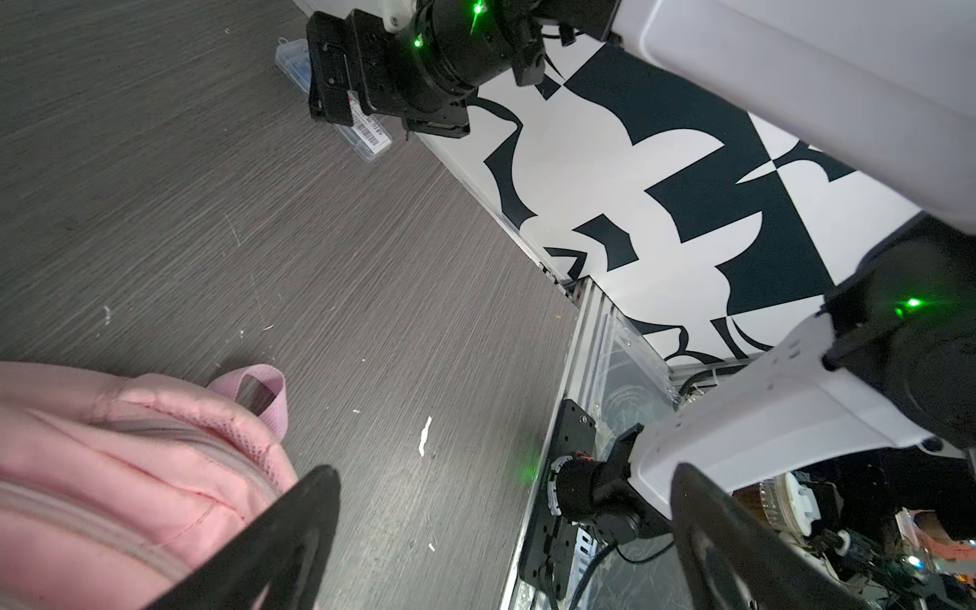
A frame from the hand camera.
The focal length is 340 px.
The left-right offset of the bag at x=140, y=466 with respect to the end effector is 179 millimetres left.
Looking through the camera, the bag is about 171 millimetres away.
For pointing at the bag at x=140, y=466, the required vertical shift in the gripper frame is down.
